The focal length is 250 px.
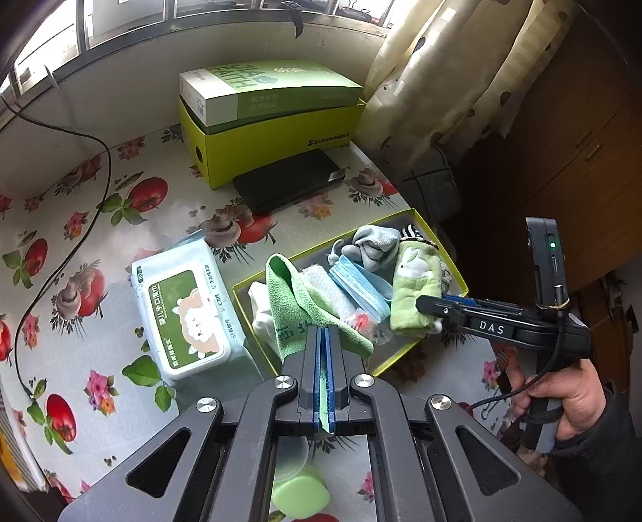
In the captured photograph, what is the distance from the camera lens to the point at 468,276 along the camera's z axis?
3.234 feet

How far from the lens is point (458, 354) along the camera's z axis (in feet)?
1.015

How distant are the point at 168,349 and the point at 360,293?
0.198 meters

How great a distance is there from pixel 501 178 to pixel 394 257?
0.787 metres

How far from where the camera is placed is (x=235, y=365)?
191 millimetres

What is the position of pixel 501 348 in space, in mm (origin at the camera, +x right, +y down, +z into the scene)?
(693, 301, 718)

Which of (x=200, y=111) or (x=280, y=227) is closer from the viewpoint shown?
(x=200, y=111)

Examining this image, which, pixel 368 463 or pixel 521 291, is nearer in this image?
pixel 368 463

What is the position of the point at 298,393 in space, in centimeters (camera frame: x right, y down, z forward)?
(-0.7, 4.3, 7.7)

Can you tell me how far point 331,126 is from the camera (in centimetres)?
35.5

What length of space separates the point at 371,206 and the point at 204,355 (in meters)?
0.316

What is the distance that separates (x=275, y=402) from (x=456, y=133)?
912 mm

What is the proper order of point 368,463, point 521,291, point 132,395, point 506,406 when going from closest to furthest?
point 132,395 → point 368,463 → point 506,406 → point 521,291

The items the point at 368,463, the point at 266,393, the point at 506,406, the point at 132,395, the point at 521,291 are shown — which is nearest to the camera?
the point at 266,393

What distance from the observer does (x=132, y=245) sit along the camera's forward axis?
10.10 inches

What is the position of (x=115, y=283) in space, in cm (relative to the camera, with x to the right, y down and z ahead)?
(-25.6, 1.8, 23.2)

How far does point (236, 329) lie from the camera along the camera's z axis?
0.201m

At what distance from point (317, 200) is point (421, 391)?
304 mm

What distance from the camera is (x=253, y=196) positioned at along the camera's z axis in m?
0.320

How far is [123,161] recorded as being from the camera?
11.80 inches

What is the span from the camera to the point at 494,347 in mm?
727

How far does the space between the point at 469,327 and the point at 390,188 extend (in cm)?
29.8
